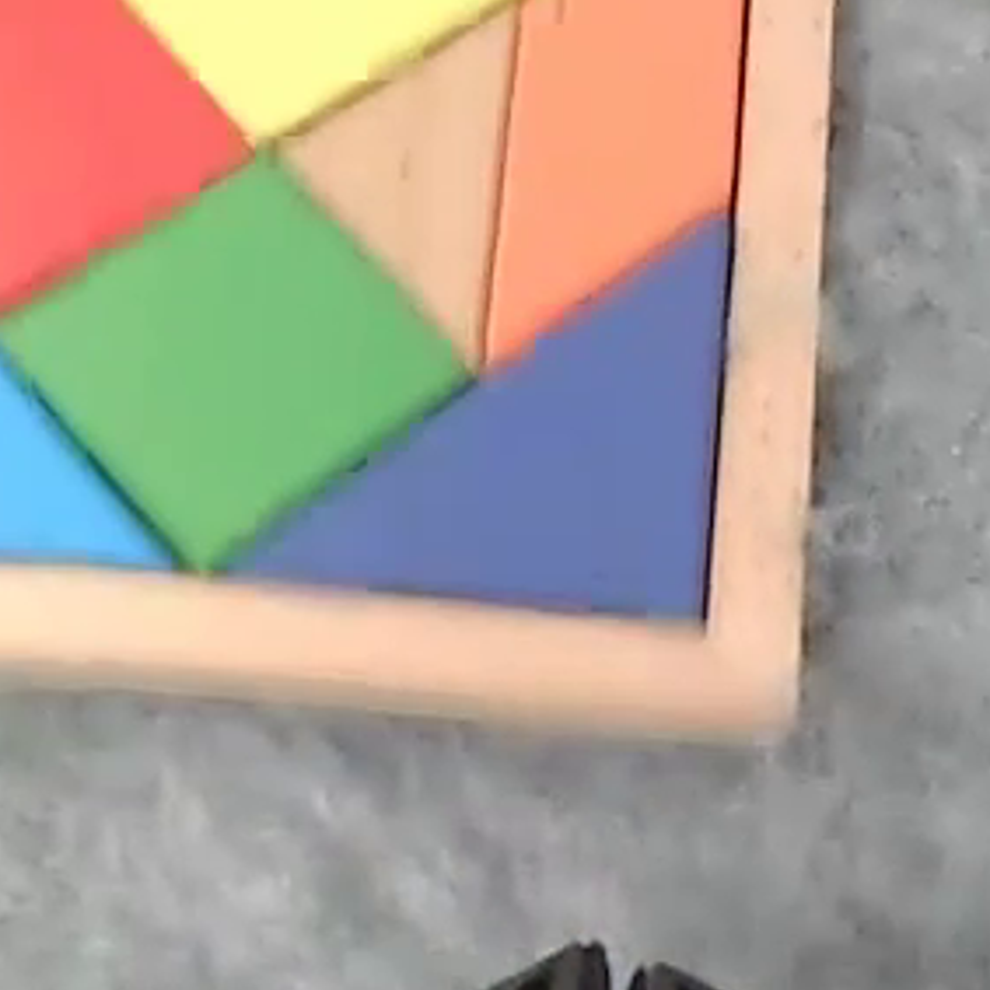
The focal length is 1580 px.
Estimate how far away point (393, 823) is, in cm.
16.2
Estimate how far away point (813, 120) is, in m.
0.182
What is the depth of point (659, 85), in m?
0.180
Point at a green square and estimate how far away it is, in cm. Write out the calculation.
Location: (232, 358)
Edge pixels: (95, 454), (368, 252)
Span in the image = sqrt((368 - 95)^2 + (454 - 252)^2) = 340 px
True span ≈ 3.6 cm
Depth = focal length * true span / span in the image = 1580 * 3.6 / 340 = 16.7 cm
